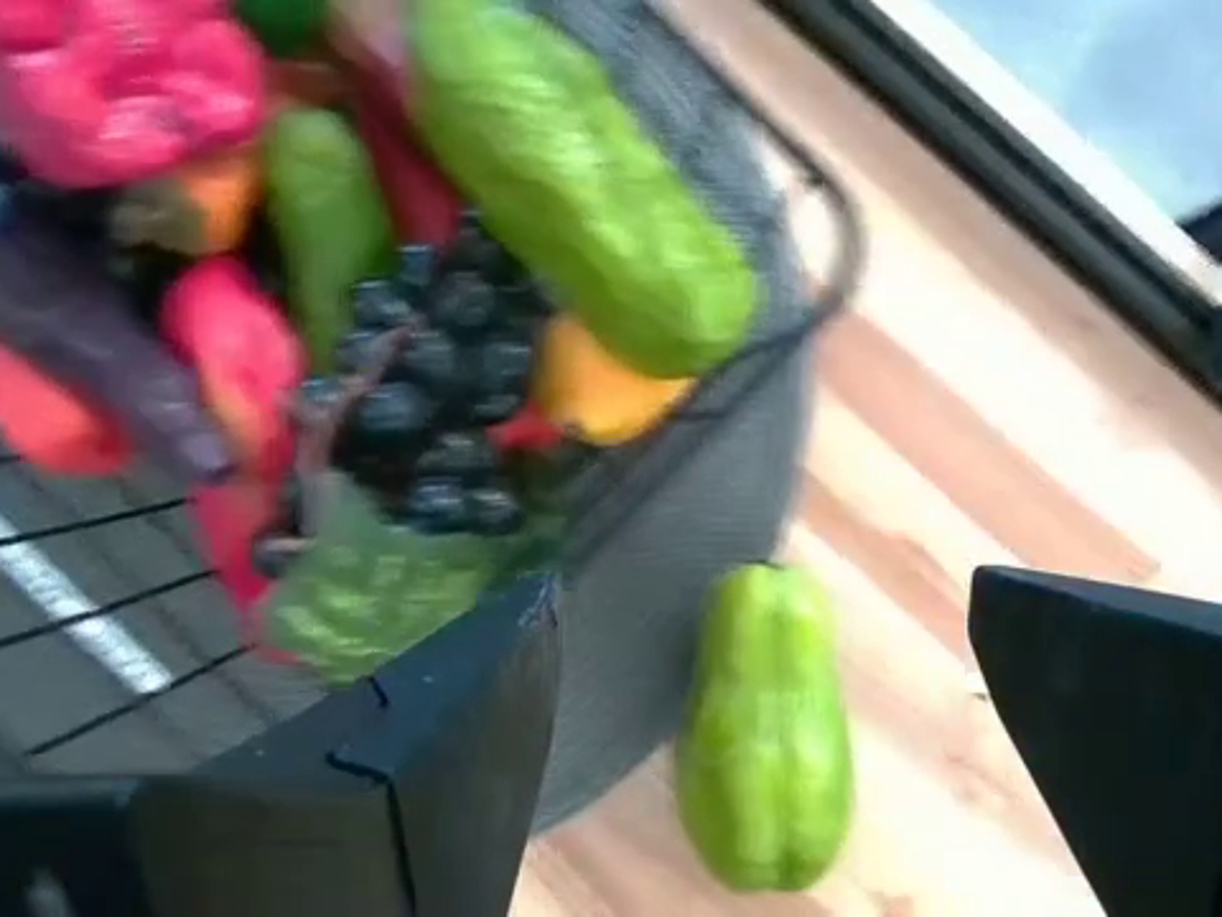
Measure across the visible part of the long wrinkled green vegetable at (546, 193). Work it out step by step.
Real span ≈ 4.8 cm
Edge pixels: (496, 233), (637, 124)
Span in the image = sqrt((637 - 496)^2 + (233 - 124)^2) = 178 px
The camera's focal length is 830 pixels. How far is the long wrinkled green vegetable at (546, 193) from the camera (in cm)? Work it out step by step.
Depth = focal length * real span / span in the image = 830 * 4.8 / 178 = 22.4 cm
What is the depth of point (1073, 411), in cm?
32.2
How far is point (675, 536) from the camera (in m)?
0.310
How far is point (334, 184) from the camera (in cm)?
23.5
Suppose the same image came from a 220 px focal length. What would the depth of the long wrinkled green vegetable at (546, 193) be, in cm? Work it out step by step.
Depth = focal length * real span / span in the image = 220 * 4.8 / 178 = 5.9 cm
